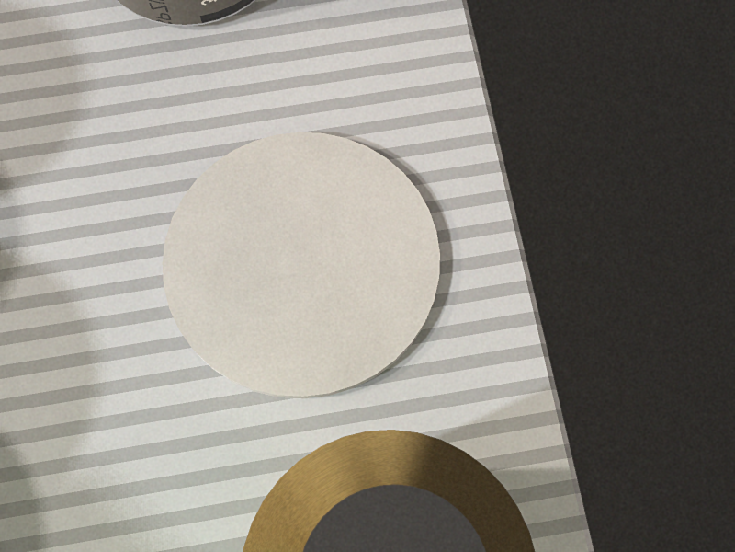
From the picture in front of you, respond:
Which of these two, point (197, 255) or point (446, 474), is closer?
point (446, 474)

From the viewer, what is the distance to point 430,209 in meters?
0.30

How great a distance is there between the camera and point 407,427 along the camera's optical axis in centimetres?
27.5

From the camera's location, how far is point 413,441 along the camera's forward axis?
0.601ft

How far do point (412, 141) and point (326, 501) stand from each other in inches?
6.40

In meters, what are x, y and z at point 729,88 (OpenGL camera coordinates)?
(0.462, 0.239, -1.183)

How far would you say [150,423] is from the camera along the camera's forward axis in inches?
10.85

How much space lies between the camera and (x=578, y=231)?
1.12m

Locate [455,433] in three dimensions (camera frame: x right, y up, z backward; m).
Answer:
(0.026, -0.047, -0.275)

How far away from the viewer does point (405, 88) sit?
0.31 m

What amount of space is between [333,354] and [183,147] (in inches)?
3.38

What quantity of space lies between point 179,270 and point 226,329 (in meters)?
0.02

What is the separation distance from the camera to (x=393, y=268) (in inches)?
11.25

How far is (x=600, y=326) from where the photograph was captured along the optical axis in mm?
1090

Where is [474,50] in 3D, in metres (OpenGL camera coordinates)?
(0.036, 0.076, -0.314)

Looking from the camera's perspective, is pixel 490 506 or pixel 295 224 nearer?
pixel 490 506

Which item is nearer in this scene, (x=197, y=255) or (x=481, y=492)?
(x=481, y=492)

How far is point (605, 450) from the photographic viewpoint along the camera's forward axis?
1047 millimetres

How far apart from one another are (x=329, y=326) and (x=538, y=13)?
40.57 inches

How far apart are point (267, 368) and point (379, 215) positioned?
59mm

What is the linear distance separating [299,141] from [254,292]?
0.05 meters
